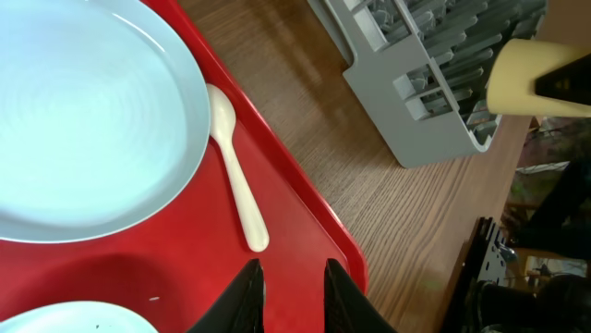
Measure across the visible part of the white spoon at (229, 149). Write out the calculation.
Actual span ~ 15.3 cm
Endpoints: (212, 85), (258, 251)
Apparent span = sqrt((258 - 212)**2 + (251 - 85)**2) = 172 px
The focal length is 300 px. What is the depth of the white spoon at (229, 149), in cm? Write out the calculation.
Depth = focal length * actual span / apparent span = 300 * 15.3 / 172 = 26.7 cm
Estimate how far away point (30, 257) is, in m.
0.190
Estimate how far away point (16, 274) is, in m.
0.186
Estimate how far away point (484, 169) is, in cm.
55.1
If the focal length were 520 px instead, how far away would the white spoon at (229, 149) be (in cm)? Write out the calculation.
Depth = focal length * actual span / apparent span = 520 * 15.3 / 172 = 46.3 cm
